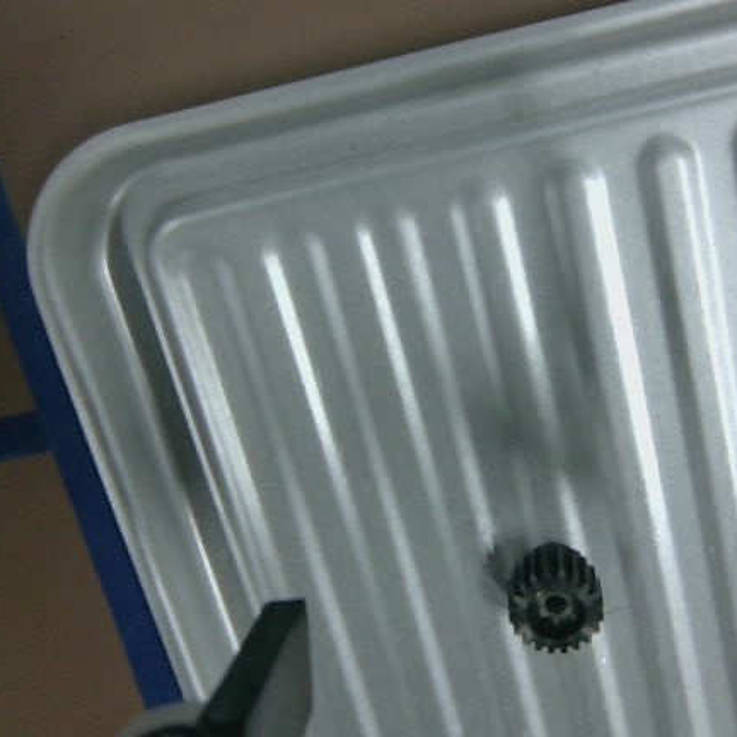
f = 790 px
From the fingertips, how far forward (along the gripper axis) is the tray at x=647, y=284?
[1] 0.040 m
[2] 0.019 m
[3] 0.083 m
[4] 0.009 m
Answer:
2
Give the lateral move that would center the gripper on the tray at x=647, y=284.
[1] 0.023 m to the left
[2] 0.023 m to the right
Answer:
2
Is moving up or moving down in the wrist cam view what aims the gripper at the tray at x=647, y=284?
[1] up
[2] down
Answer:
1
